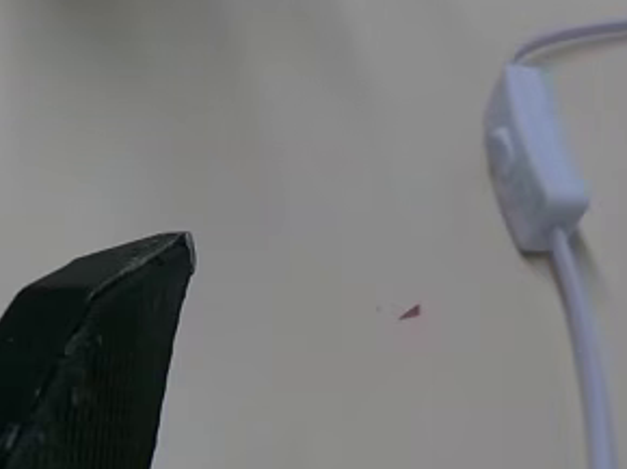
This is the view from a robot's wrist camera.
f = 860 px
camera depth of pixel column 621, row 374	21.9 cm
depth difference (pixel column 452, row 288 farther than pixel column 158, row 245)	13.6 cm
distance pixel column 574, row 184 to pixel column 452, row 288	4.4 cm
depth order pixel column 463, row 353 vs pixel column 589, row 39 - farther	Pixel column 589, row 39
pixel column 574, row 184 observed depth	22.6 cm
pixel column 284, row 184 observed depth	25.2 cm
